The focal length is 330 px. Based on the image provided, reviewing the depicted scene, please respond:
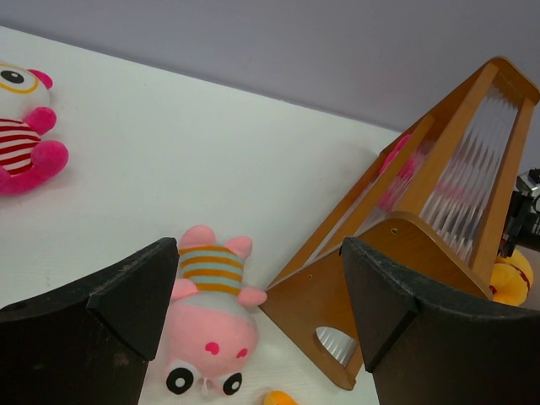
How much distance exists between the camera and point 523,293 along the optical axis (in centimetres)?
62.2

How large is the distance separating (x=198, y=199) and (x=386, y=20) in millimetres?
460

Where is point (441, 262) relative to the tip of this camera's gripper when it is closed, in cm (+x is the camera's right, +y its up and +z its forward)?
(13.8, -2.7, 10.6)

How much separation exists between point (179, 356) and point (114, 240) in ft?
0.597

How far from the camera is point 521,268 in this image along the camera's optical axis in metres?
0.649

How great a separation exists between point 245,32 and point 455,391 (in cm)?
61.9

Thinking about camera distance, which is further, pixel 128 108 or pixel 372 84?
pixel 372 84

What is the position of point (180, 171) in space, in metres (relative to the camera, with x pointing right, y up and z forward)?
(-0.148, 0.058, 0.535)

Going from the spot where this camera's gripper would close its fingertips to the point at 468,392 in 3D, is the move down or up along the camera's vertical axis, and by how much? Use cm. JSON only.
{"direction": "down", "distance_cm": 2.0}

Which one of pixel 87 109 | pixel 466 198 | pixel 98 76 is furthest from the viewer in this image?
pixel 98 76

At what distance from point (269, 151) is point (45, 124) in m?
0.360

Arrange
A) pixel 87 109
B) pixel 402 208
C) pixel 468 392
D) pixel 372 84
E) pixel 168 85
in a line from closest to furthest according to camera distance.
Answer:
pixel 468 392
pixel 402 208
pixel 87 109
pixel 168 85
pixel 372 84

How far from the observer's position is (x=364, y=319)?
12.2 centimetres

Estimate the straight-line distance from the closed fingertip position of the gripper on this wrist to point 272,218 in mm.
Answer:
423

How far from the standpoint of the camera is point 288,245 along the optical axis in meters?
0.562

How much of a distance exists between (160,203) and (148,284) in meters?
0.399

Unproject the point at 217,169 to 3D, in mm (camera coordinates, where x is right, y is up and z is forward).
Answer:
(-95, 65, 567)

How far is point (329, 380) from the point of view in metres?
0.486

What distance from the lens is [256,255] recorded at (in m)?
0.527

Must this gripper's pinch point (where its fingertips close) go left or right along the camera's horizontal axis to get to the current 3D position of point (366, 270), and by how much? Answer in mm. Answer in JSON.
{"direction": "right", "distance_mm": 40}

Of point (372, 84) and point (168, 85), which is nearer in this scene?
point (168, 85)

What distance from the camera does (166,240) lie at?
0.141m

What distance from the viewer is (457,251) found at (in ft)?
0.971

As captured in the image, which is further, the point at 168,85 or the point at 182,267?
the point at 168,85

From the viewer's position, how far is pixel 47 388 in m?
0.069

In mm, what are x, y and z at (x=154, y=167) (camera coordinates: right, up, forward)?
(-185, 63, 518)

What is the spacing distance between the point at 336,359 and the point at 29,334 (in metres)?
0.464
